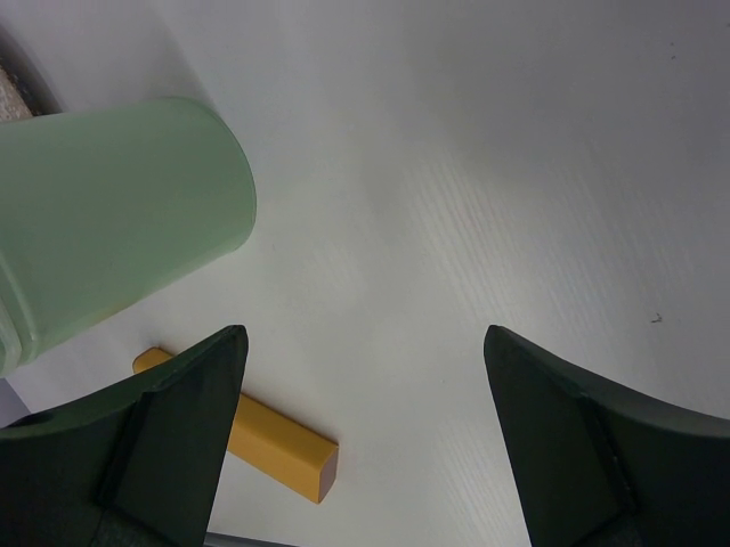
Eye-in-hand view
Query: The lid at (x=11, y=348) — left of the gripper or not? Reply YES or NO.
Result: YES
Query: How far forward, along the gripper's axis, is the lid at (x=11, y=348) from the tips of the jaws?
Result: 0.01 meters
